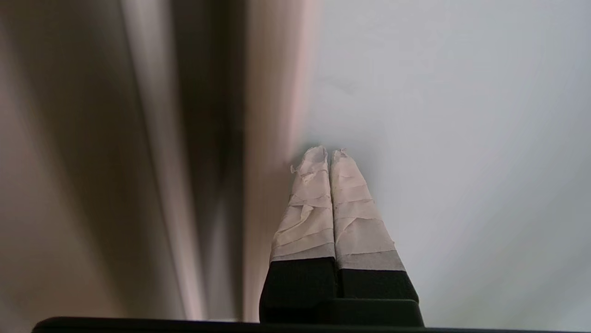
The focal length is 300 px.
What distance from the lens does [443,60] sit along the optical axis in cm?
16.2

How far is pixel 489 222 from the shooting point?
236mm

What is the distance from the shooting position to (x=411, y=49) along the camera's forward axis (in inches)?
6.12

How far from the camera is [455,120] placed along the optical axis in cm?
18.2

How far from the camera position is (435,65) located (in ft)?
0.535

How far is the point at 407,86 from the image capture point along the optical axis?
0.166 m

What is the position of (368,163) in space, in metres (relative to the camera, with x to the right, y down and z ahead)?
(0.042, -0.006, 0.181)

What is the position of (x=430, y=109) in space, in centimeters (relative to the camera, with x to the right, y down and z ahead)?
(7.8, -3.7, 17.6)

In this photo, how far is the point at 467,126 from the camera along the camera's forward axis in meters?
0.185

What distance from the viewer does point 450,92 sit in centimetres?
17.2

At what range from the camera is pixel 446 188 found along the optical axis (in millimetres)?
212

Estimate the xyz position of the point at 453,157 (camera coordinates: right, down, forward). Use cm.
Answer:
(10.2, -1.0, 19.8)
